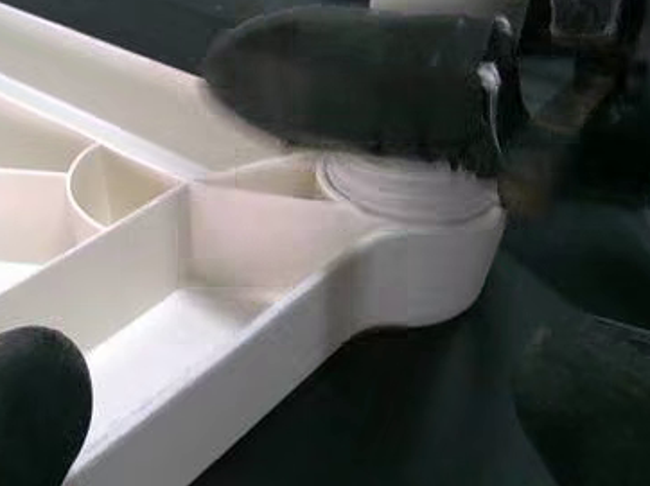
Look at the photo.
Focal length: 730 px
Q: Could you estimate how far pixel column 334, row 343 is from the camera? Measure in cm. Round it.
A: 17 centimeters
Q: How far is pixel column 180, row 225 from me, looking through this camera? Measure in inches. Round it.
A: 7 inches
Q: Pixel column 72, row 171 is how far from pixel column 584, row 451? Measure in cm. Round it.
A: 14 centimeters
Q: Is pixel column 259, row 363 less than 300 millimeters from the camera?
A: Yes
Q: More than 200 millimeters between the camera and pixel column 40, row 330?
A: No
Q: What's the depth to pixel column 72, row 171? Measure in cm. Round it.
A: 18 centimeters
